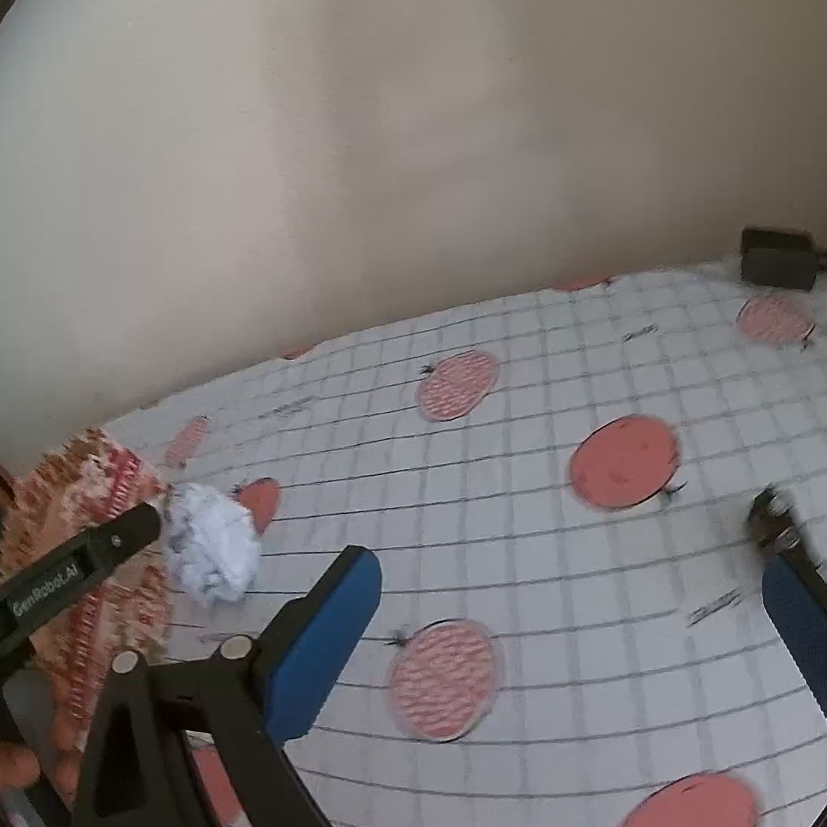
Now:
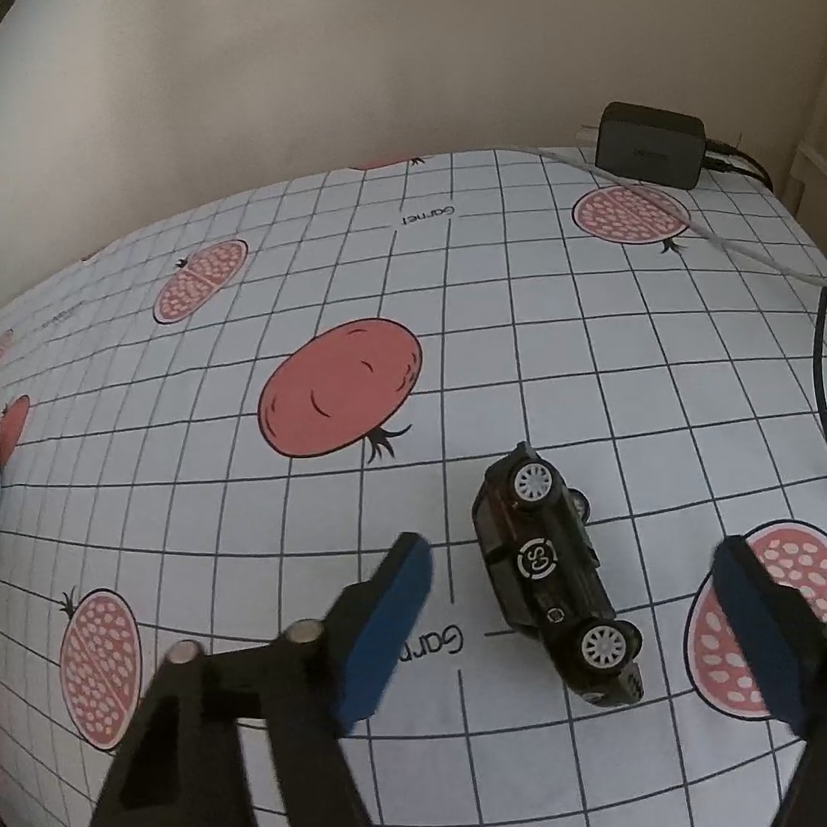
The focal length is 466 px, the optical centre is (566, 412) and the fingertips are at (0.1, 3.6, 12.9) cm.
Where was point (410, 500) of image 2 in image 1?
[698, 525]
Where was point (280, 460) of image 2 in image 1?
[600, 513]
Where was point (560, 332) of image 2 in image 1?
[757, 416]
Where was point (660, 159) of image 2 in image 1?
[787, 272]
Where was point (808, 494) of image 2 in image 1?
out of view
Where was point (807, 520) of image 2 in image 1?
out of view
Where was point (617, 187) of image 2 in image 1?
[761, 297]
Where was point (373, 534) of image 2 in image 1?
[679, 548]
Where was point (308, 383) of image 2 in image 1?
[603, 461]
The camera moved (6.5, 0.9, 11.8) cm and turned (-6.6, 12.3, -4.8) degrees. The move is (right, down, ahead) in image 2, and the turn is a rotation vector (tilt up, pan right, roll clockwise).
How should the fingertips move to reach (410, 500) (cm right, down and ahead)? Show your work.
Same point in image 1: (698, 525)
Lens distortion: too large to triangulate
Estimated depth: about 14.5 cm
Right of the camera: about -5.1 cm
Down from the camera: about 2.9 cm
From the fingertips = (right, down, depth) - fingertips = (-5.1, 2.9, 14.5) - (0.1, 3.6, 12.9) = (-5.2, -0.7, 1.6) cm
Between the fingers? no
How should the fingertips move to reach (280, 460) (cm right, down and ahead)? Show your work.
Same point in image 1: (600, 513)
Lens distortion: too large to triangulate
Estimated depth: about 14.8 cm
Right of the camera: about -10.6 cm
Down from the camera: about 1.8 cm
From the fingertips = (right, down, depth) - fingertips = (-10.6, 1.8, 14.8) - (0.1, 3.6, 12.9) = (-10.7, -1.8, 1.9) cm
Between the fingers? no
